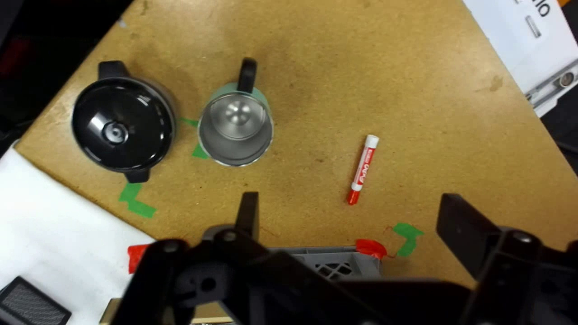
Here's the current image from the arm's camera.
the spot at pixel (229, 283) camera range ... 11.6 centimetres
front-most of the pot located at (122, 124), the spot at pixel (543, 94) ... the pot located at (122, 124)
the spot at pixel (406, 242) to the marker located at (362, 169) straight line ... 18.6 centimetres
